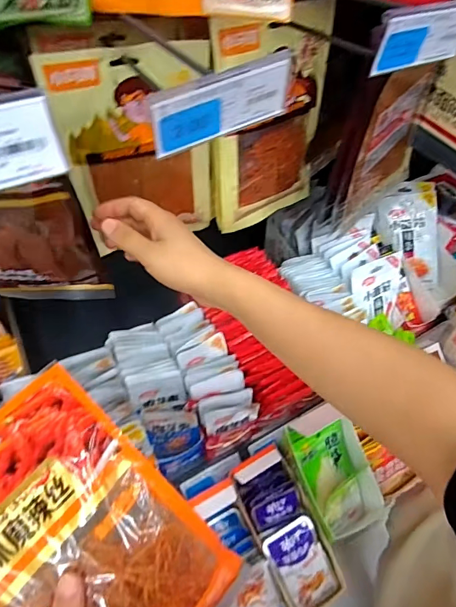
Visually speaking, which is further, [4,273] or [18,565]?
[4,273]

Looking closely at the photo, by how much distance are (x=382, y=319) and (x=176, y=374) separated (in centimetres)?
32.0

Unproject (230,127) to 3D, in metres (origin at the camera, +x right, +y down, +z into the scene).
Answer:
(0.001, -0.119, 0.285)

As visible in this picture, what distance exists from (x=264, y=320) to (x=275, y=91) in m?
0.170

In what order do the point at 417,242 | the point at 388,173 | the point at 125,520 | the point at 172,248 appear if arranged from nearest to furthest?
the point at 125,520
the point at 172,248
the point at 388,173
the point at 417,242

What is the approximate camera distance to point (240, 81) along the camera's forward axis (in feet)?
0.856

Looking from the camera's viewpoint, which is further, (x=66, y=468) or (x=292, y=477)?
(x=292, y=477)

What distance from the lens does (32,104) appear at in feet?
0.678

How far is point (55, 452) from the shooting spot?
31.7cm

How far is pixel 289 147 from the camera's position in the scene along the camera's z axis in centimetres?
54.8

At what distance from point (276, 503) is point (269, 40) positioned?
556 millimetres

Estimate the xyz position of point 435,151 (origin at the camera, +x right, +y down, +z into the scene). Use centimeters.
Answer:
(30.5, -22.3, 62.2)

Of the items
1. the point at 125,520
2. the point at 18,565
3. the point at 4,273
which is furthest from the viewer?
the point at 4,273

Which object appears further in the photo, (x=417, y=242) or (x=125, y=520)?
(x=417, y=242)

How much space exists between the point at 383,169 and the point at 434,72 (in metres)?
0.132

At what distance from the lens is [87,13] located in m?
0.332

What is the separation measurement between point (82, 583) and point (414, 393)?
0.262 metres

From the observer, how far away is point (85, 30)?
1.370 ft

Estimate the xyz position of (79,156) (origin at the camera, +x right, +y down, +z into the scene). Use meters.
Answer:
(-0.162, -0.160, 0.460)

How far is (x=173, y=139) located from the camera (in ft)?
0.879

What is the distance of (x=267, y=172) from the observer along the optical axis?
0.555 m

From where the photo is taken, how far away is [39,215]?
38.7 cm

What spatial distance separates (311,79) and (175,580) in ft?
1.774
